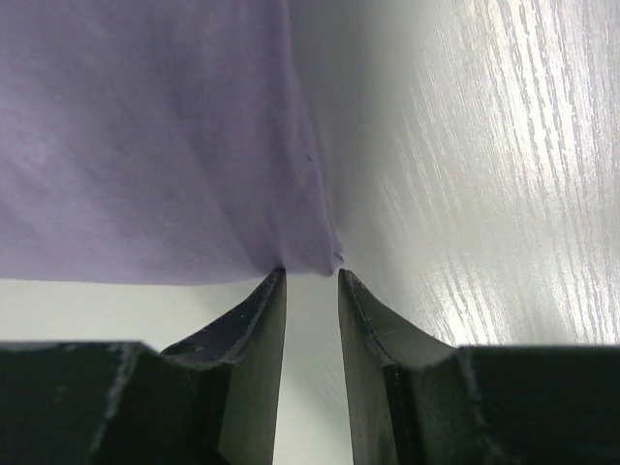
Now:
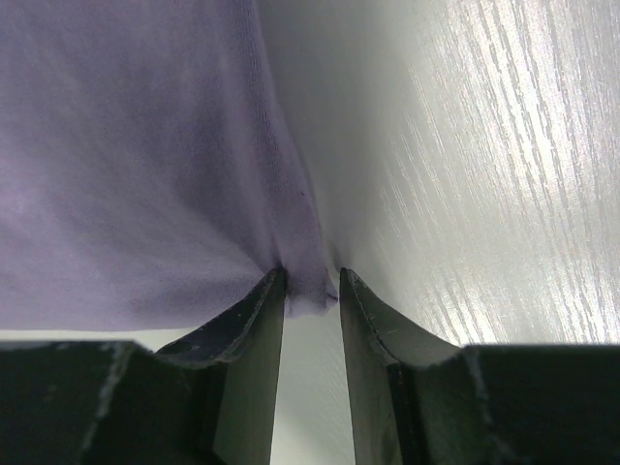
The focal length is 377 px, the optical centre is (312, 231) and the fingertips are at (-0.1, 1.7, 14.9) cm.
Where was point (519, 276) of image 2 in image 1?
[524, 265]
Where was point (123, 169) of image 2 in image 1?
[144, 121]
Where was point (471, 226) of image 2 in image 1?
[477, 213]
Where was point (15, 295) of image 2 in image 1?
[32, 244]
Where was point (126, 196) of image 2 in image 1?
[143, 150]
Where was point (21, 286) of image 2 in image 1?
[38, 235]
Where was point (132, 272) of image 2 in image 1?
[142, 229]
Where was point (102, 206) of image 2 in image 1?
[119, 160]
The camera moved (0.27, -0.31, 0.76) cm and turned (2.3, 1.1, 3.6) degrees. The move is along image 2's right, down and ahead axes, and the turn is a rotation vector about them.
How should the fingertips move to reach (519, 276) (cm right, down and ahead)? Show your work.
In image 1: (524, 265)
Lens distortion: small
Without the rotation = (524, 265) rotated by (-2.3, -1.1, -3.6) degrees = (518, 267)
Shift in y = 267 - 276 = -9 px, too small to triangulate
Depth by eye ≈ 14.7 cm
Right of the camera = (x - centre x) * depth / focal length = (519 - 312) * 14.7 / 377 = 8.1 cm
Down from the camera = (y - centre y) * depth / focal length = (276 - 231) * 14.7 / 377 = 1.8 cm
From the fingertips = (right, down, depth) - fingertips = (8.1, 1.8, 14.7) - (-0.1, 1.7, 14.9) = (8.2, 0.1, -0.2) cm
Between the fingers? no
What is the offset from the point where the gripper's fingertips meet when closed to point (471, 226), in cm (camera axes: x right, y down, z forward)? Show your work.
In image 1: (477, 213)
Lens distortion: small
Without the rotation = (477, 213) rotated by (-2.3, -1.1, -3.6) degrees = (467, 218)
Shift in y = 218 - 226 = -8 px, too small to triangulate
Depth by eye ≈ 14.1 cm
Right of the camera = (x - centre x) * depth / focal length = (471 - 312) * 14.1 / 377 = 5.9 cm
Down from the camera = (y - centre y) * depth / focal length = (226 - 231) * 14.1 / 377 = -0.2 cm
From the fingertips = (right, down, depth) - fingertips = (5.9, -0.2, 14.1) - (-0.1, 1.7, 14.9) = (6.0, -1.9, -0.8) cm
Between the fingers? no
